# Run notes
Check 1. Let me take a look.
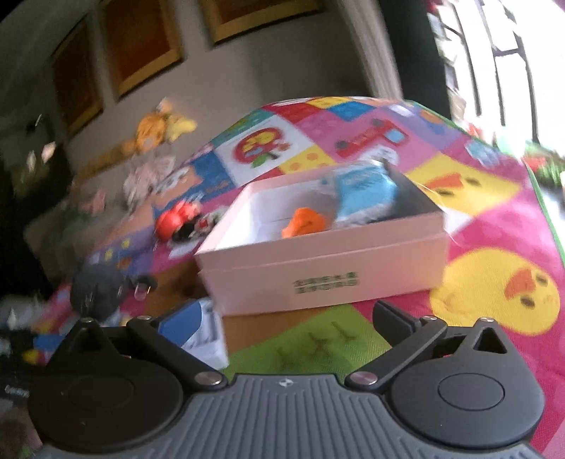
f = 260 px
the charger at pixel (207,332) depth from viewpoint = 198 millimeters
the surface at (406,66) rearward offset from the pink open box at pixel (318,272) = 688 millimeters
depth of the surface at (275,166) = 543 millimeters
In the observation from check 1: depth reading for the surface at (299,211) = 312 millimeters
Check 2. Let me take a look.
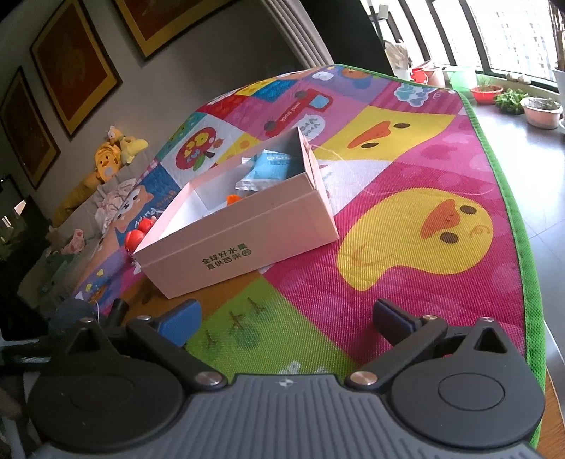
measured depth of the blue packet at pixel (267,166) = 276 millimeters
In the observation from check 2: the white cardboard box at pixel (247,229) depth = 215 millimeters
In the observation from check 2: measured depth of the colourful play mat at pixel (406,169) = 252 millimeters
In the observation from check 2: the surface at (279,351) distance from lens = 159 millimeters
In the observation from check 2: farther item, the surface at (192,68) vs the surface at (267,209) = the surface at (192,68)
